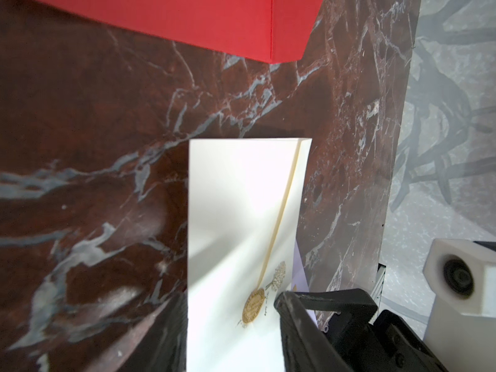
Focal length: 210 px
Measured against the claw, the gold seal lies right.
The lateral offset of the red envelope at (261, 30) from the gripper fingertips is 0.6 inches to the right.
The up/down offset of the red envelope at (261, 30) from the tool axis, in the gripper frame, is 4.2 inches up.
The alignment correction needed for the cream paper envelope at (245, 174) in the gripper's own frame is 0.2 inches to the right and 1.5 inches up.
Counting only the direction the gripper points, the cream paper envelope at (245, 174) is ahead of the jaw tips by 1.8 inches.
The axial distance from the jaws to the red envelope at (261, 30) is 2.9 inches.
